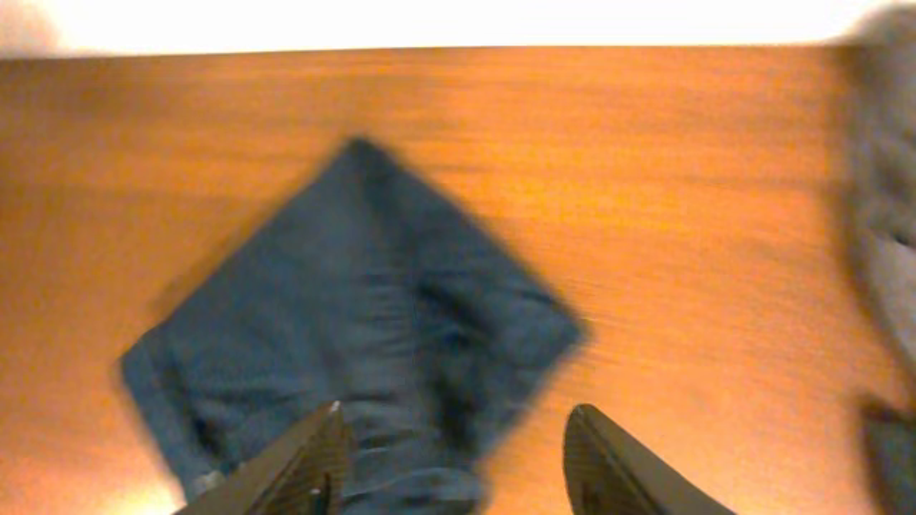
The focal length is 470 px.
gripper advance to level with the fabric located at (369, 309):
24 centimeters
the fabric located at (369, 309) side-to-side offset:
left by 7 centimeters
